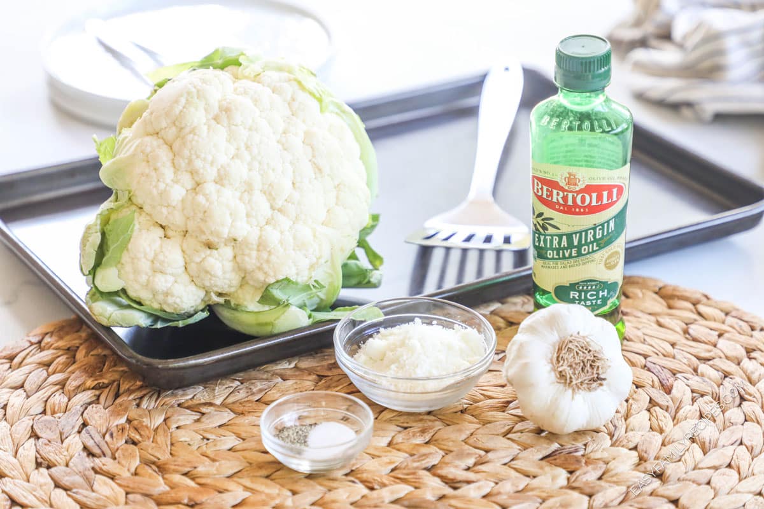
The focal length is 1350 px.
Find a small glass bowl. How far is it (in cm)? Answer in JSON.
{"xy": [410, 385], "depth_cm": 81.0}
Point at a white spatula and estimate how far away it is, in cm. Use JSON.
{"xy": [481, 195], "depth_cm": 104.6}
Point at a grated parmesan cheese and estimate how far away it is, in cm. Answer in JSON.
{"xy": [420, 350], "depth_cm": 83.0}
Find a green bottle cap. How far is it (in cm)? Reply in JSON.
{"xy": [583, 63], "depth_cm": 81.2}
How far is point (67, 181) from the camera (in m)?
1.08
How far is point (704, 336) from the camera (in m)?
0.90
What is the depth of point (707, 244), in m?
1.04
